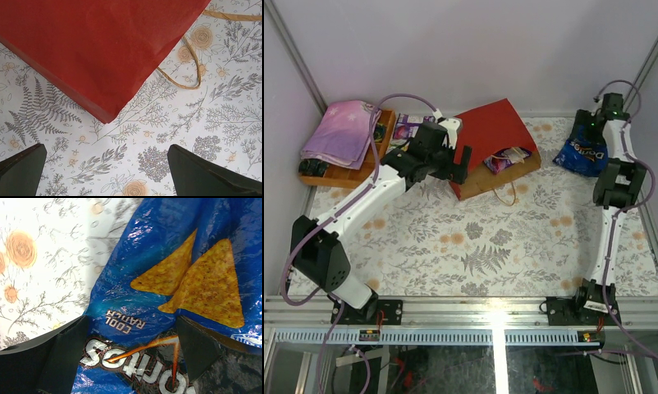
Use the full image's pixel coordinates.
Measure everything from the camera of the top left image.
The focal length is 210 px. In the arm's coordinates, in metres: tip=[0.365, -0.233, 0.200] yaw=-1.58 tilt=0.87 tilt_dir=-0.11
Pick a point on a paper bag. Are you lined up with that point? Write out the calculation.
Paper bag: at (89, 40)
Where the gripper would land if it went straight down: (94, 131)
Gap right in the picture: about -0.012 m
Gap up in the picture: about 0.090 m
Picture right, in the arm's axes = (cos(yaw), sin(yaw)) = (cos(-1.58), sin(-1.58)) = (-0.009, -1.000)
Picture up, in the arm's axes = (-sin(yaw), cos(yaw)) = (1.000, -0.009)
Move = gap right * picture right + gap up * picture up = -0.012 * (-0.009, -1.000) + 0.090 * (1.000, -0.009) = (0.090, 0.011) m
Target = tip + move = (0.365, -0.233) + (0.090, 0.011) = (0.455, -0.222) m
Distance to move = sqrt(0.090^2 + 0.011^2) = 0.091 m
Lined up (within 0.02 m)? 0.091 >= 0.02, so no
